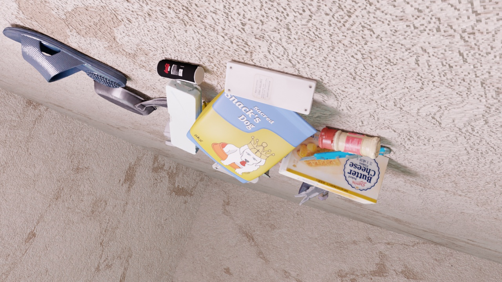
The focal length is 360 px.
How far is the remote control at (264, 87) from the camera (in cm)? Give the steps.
Edges: (225, 77), (312, 99)
Actual size parallel to the image plane ≈ 13.3 cm
Apparent size = √((312 - 225)² + (99 - 77)²) = 90 px
Depth = focal length × actual size / apparent size = 360 × 13.3 / 90 = 53.2 cm
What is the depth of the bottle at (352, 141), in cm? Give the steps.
Edges: (318, 135), (380, 148)
Actual size parallel to the image plane ≈ 11.7 cm
Apparent size = √((380 - 318)² + (148 - 135)²) = 63 px
Depth = focal length × actual size / apparent size = 360 × 11.7 / 63 = 66.9 cm
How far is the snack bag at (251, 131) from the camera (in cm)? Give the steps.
Edges: (212, 100), (282, 158)
Actual size parallel to the image plane ≈ 16.1 cm
Apparent size = √((282 - 212)² + (158 - 100)²) = 91 px
Depth = focal length × actual size / apparent size = 360 × 16.1 / 91 = 63.7 cm
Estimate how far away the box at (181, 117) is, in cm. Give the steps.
Edges: (182, 81), (188, 152)
Actual size parallel to the image plane ≈ 15.0 cm
Apparent size = √((188 - 182)² + (152 - 81)²) = 71 px
Depth = focal length × actual size / apparent size = 360 × 15.0 / 71 = 76.1 cm
